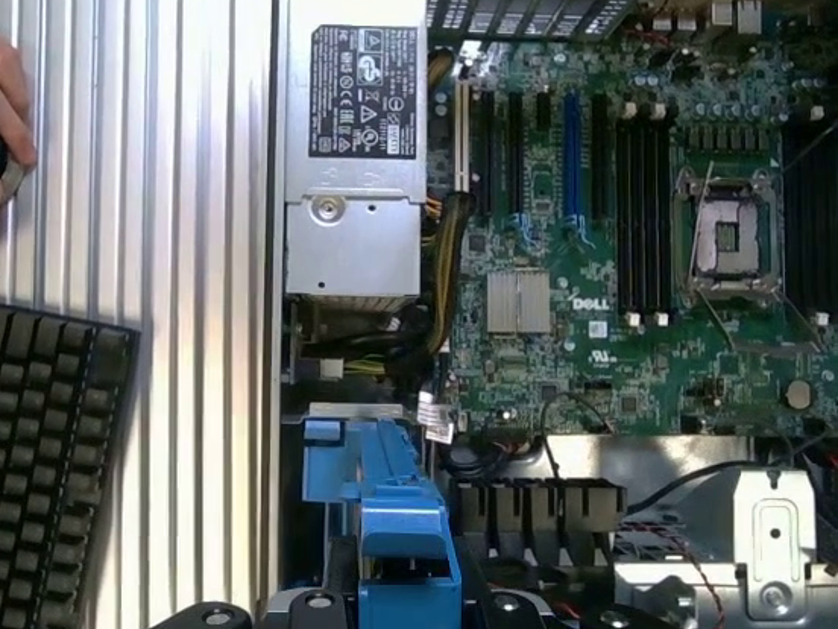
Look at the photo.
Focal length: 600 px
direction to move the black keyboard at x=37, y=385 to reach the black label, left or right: right
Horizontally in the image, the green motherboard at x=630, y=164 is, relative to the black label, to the right.
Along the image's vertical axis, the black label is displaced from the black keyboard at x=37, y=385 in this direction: up.
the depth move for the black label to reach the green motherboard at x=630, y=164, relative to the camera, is farther
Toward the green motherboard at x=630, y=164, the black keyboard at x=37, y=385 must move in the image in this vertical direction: up.
